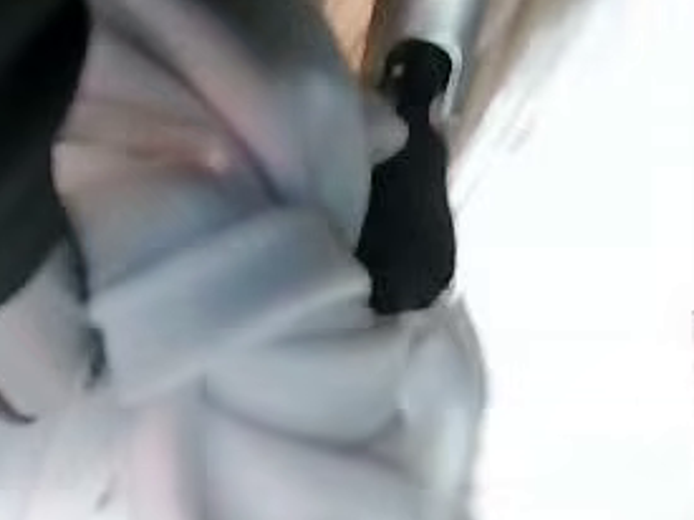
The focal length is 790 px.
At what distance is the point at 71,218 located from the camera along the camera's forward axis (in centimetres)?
11.1

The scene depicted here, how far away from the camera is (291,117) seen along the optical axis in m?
0.122

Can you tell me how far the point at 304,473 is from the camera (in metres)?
0.128

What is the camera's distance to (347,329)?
127mm

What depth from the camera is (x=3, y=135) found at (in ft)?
0.261

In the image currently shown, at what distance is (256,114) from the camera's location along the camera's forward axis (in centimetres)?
12.1

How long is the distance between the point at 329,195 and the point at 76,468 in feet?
0.199

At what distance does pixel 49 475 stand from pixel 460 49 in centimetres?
10.5

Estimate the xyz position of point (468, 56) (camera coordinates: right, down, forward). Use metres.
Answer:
(0.021, -0.037, 0.159)

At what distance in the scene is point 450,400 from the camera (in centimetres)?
14.8

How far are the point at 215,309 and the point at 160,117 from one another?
3.0 centimetres

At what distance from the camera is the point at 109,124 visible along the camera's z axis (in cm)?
11.6

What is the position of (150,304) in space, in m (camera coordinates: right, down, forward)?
(-0.029, 0.006, 0.115)

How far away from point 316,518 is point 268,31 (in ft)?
0.246

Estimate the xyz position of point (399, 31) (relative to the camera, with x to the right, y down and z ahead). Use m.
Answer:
(0.008, -0.040, 0.149)

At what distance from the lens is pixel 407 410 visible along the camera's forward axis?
141mm
